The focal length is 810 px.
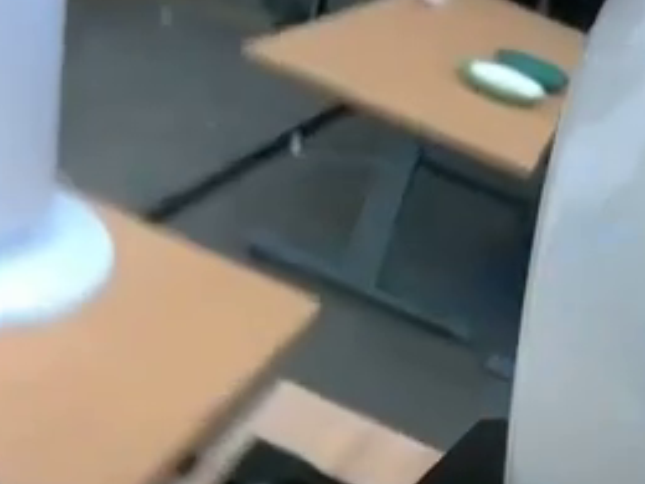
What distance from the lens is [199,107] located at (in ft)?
11.320

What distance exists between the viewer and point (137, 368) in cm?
83.6

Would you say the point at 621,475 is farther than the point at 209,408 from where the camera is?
No

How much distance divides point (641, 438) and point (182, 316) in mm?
883

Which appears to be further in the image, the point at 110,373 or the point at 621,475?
the point at 110,373

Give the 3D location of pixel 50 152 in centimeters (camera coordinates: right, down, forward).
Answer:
(-27.4, -9.0, 92.1)

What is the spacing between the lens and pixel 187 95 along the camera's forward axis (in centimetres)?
354.6

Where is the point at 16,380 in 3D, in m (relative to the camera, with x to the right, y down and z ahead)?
(-0.270, 0.128, 0.785)

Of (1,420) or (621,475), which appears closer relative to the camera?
(621,475)

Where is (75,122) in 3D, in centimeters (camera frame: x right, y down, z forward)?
(-83.0, -40.4, 307.0)

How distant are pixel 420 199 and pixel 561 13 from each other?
154.2 cm

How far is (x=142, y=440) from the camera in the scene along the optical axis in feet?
2.465

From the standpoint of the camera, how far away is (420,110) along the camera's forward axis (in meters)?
1.984

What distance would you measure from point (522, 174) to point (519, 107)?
1.428ft

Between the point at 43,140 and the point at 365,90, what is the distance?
1201 millimetres

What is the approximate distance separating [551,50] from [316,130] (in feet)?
3.610

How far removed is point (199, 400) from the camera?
2.660 ft

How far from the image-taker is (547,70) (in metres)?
2.543

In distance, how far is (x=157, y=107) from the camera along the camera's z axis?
3353 mm

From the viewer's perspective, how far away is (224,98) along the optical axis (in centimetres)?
362.5

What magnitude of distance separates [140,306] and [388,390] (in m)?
1.306
